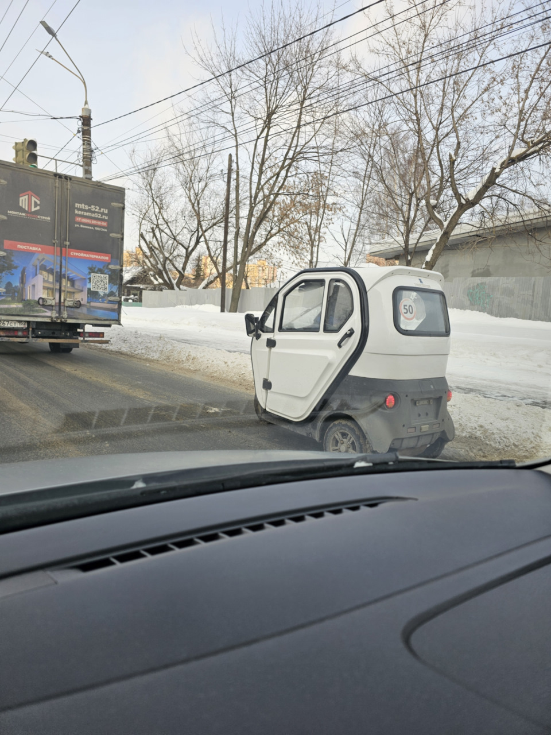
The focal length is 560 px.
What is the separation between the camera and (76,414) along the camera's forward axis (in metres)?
6.71

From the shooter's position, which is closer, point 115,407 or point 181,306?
point 115,407

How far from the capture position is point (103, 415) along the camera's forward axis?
266 inches

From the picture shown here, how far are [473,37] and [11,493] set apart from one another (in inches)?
768

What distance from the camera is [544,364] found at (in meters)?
13.4

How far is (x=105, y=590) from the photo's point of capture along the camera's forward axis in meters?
1.37

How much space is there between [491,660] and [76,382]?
8568 mm

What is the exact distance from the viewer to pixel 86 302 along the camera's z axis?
1280 centimetres

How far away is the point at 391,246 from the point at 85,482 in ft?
89.5

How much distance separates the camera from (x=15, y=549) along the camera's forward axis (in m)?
1.50

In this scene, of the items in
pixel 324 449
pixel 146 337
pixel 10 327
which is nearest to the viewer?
pixel 324 449

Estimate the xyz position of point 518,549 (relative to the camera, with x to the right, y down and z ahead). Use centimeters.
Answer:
(80, 60, 185)

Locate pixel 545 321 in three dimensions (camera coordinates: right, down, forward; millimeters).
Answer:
(9293, -1570, 19344)

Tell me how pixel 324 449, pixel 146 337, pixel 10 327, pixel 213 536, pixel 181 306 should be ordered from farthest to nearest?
pixel 181 306
pixel 146 337
pixel 10 327
pixel 324 449
pixel 213 536

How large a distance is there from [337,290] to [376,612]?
4.26 metres

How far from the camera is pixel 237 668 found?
1.16 metres

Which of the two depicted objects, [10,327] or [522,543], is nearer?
[522,543]

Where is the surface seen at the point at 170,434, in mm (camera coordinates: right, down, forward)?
(-1136, 727, 6062)

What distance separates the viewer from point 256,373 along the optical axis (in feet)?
21.5

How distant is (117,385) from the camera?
29.3ft

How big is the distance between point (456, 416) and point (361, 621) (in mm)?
7229

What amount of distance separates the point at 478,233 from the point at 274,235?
16.4 m
